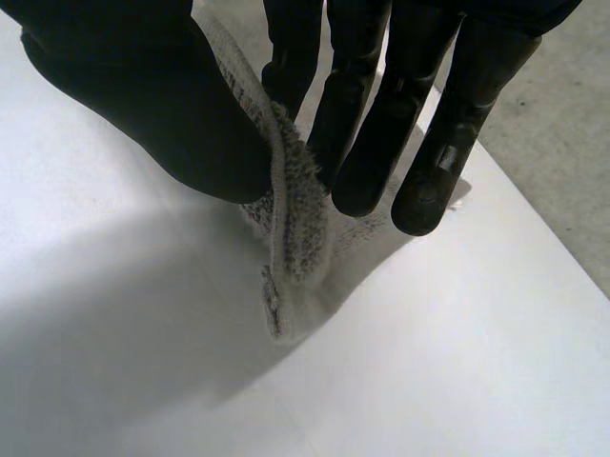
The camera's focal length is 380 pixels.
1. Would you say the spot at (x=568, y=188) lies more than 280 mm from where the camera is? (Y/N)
Y
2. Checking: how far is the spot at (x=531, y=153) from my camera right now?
about 551 mm
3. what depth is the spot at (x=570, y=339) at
about 430 mm
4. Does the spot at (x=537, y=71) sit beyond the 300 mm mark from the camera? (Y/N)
Y
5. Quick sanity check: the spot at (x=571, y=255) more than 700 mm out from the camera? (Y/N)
N
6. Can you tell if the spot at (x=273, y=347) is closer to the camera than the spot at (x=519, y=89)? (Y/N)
Y
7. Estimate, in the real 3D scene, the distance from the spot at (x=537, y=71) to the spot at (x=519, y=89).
about 30 mm
